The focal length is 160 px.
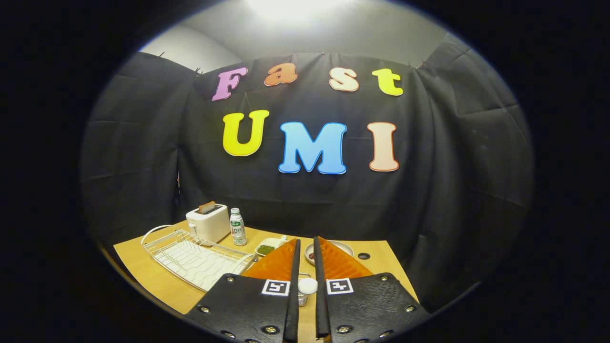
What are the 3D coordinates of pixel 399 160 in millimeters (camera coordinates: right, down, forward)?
(487, -109, 749)

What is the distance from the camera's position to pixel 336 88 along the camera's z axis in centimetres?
76.3

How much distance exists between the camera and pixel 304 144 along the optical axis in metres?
0.798

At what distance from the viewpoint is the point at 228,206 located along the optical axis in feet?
2.815

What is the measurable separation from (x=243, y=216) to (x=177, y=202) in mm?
620

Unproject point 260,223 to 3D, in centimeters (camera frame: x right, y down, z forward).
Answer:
(-28.4, 30.7, 84.6)

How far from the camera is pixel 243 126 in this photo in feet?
2.697

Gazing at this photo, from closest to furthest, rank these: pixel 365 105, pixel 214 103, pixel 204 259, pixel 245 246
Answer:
1. pixel 204 259
2. pixel 245 246
3. pixel 365 105
4. pixel 214 103

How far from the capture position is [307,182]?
80.9cm

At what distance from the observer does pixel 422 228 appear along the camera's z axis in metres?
0.680

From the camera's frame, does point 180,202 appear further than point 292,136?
Yes

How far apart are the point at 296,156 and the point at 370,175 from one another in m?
0.405

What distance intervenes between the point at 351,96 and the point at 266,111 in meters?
0.503

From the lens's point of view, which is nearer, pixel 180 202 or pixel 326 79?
pixel 326 79

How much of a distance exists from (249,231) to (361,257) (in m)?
0.574

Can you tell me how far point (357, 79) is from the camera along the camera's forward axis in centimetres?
74.8

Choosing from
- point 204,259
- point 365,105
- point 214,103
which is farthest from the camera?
point 214,103

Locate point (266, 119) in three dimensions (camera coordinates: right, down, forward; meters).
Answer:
(-0.244, -0.377, 0.808)

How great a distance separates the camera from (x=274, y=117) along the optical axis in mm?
804

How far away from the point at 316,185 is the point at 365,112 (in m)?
0.537

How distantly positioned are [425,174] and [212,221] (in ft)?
3.643

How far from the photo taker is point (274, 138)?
0.810 m

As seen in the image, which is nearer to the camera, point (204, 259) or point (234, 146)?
point (204, 259)
